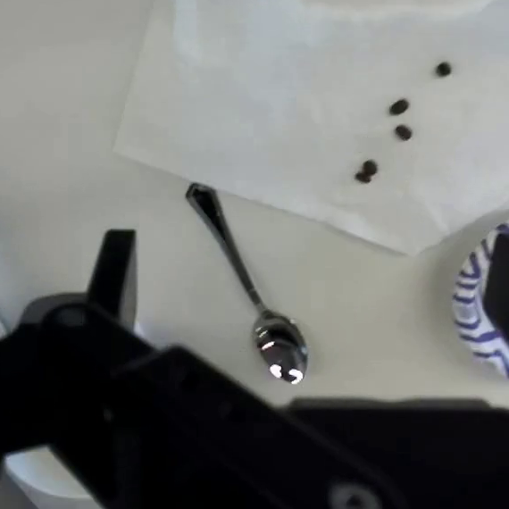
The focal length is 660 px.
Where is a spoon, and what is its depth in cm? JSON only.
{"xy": [279, 340], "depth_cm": 46.7}
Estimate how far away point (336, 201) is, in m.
0.43
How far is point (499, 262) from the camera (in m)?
0.15
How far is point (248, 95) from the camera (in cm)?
40.2
